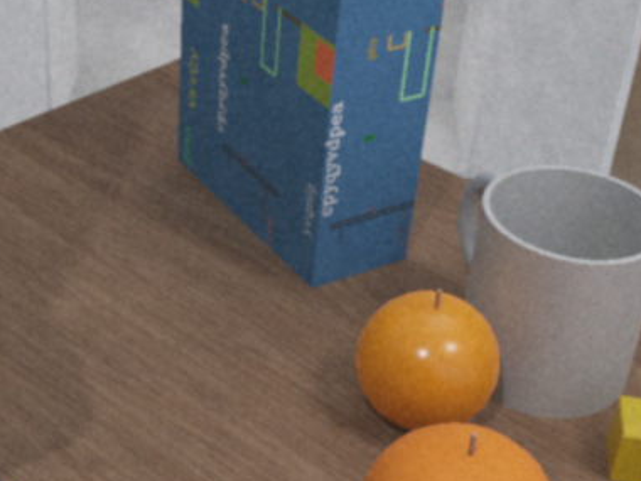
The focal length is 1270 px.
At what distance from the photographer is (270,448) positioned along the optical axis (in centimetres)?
59.1

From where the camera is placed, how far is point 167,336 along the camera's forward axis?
654mm

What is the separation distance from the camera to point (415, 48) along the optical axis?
2.136ft

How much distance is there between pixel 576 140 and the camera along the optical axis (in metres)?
1.746

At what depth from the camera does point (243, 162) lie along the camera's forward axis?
73.1cm

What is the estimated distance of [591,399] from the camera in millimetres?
625

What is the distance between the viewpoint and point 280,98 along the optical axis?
2.222ft

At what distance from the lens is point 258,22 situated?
0.677 m

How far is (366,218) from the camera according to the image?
2.283ft
